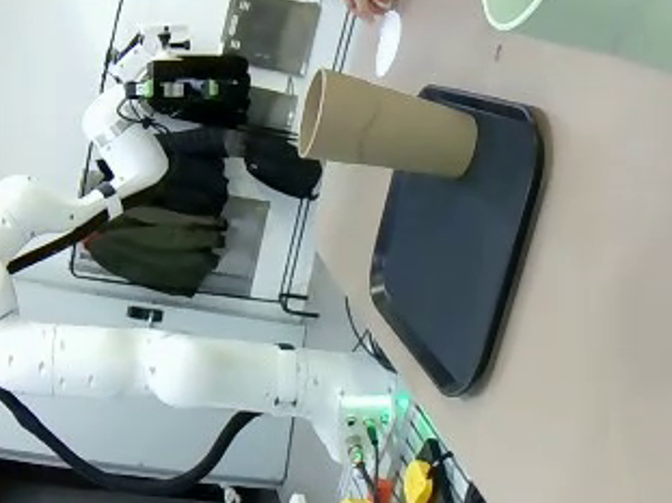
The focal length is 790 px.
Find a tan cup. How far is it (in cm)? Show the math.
Location: (357, 121)
Endpoints: (384, 164), (393, 91)
Span in pixels = √((393 − 384)² + (164 − 91)²) = 74 px
True span ≈ 6.9 cm
Depth = focal length × true span ÷ span in pixels = 790 × 6.9 ÷ 74 = 73.7 cm
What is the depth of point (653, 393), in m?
0.46
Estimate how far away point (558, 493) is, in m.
0.54
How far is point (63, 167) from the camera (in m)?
4.14
